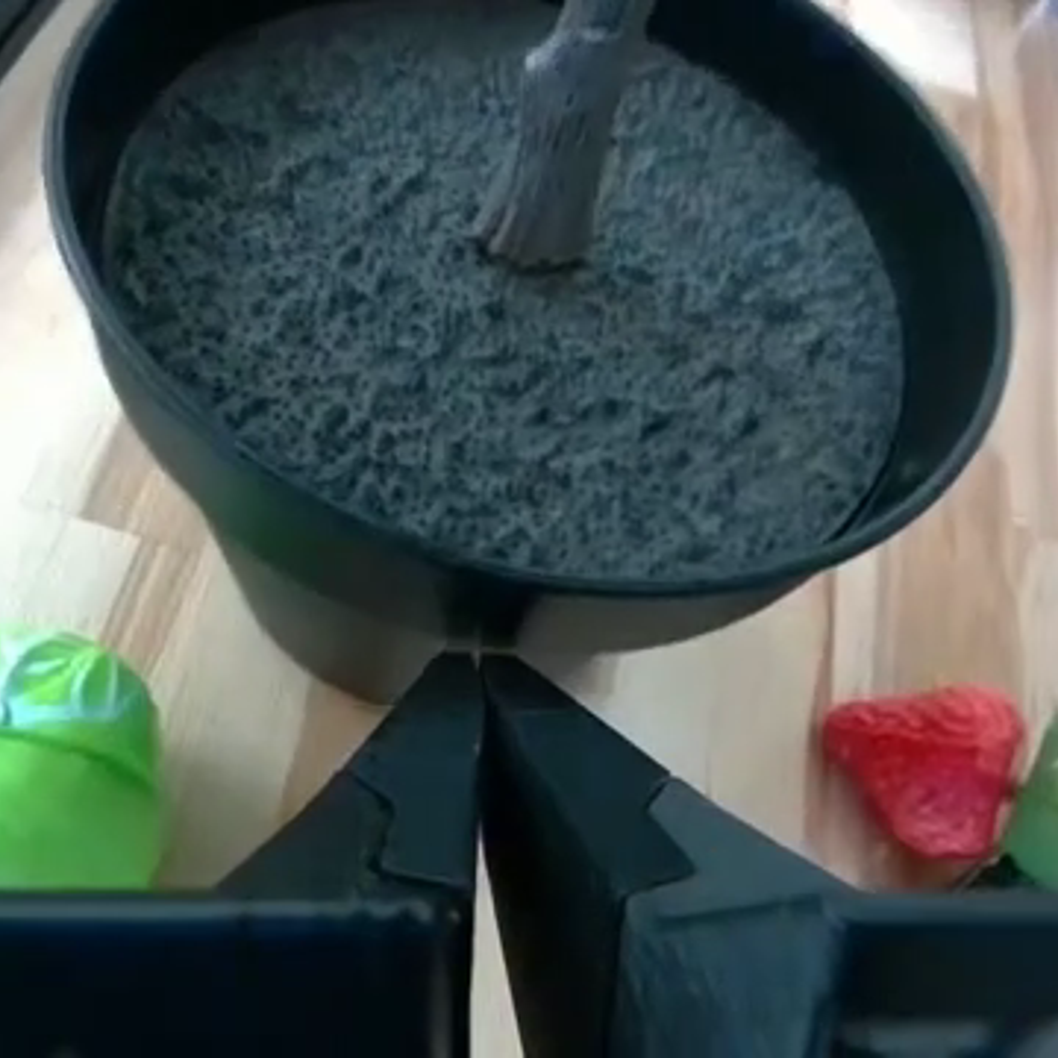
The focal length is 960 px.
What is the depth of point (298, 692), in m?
0.180
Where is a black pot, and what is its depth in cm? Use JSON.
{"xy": [292, 539], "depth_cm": 9.9}
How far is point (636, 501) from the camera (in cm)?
11.9
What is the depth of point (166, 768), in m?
0.170
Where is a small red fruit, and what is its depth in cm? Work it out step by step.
Location: (924, 747)
Edges: (912, 849), (926, 691)
Size in the image = √((926 - 912)² + (849 - 691)²) = 159 px
Physical size ≈ 2.9 cm
Depth = focal length × physical size / size in the image = 960 × 2.9 / 159 = 17.5 cm
